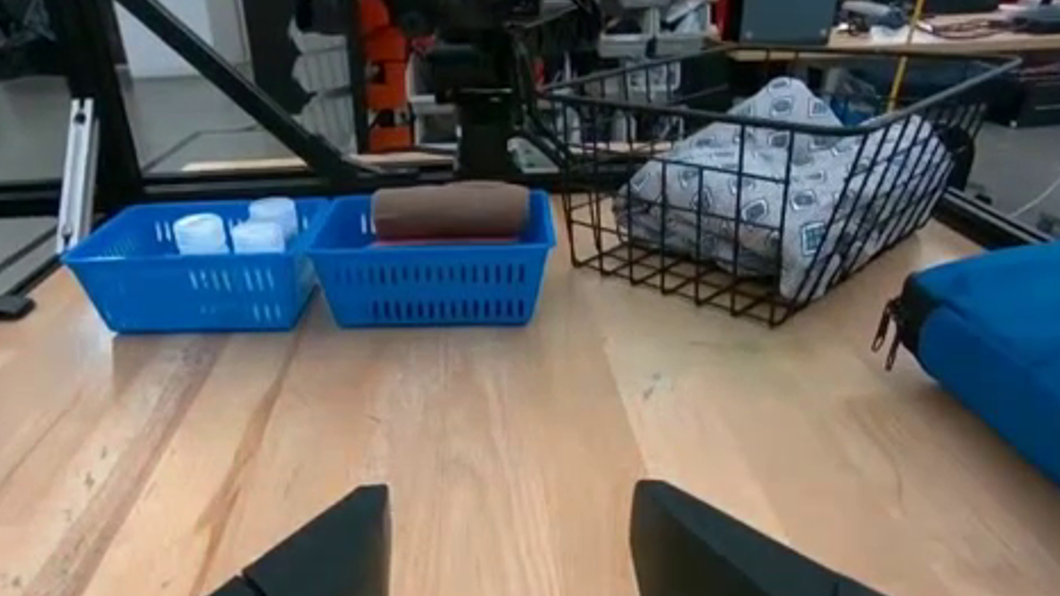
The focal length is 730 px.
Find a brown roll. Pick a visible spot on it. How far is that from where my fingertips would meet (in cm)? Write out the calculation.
Where the fingertips would meet: pixel (510, 507), depth: about 10.9 cm
Brown roll: pixel (467, 210), depth: about 49.1 cm
Forward = object depth - fingertip depth = 49.1 - 10.9 = 38.2 cm
Right of the fingertips: about 0.8 cm
Down from the fingertips: about -13.5 cm
Straight-line distance = sqrt(forward^2 + right^2 + down^2) = sqrt(38.2^2 + 0.8^2 + (-13.5)^2) = 40.5 cm
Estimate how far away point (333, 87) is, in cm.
284.8
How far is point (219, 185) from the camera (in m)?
0.724
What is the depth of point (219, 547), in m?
0.305
